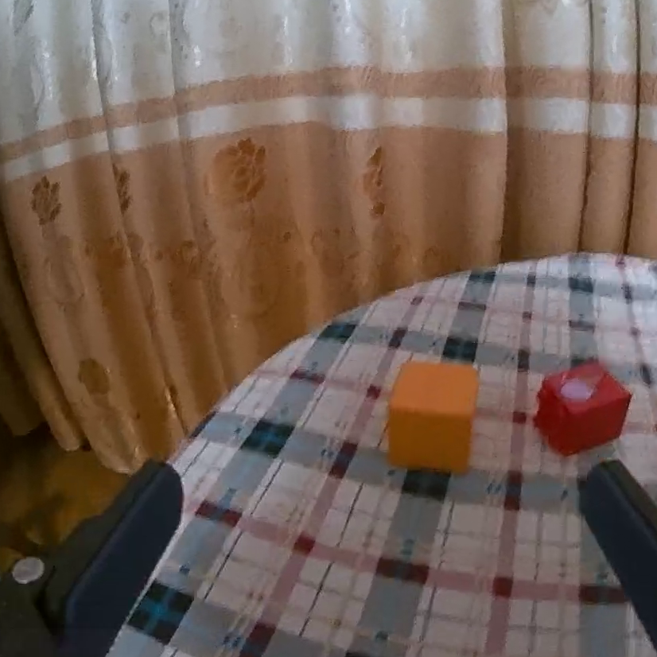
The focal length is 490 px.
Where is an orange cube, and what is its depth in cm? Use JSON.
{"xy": [433, 398], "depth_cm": 22.0}
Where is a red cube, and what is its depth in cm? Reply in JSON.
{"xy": [583, 406], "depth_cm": 21.7}
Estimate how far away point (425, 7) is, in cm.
46.3
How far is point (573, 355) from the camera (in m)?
0.30
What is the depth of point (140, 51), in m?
0.51
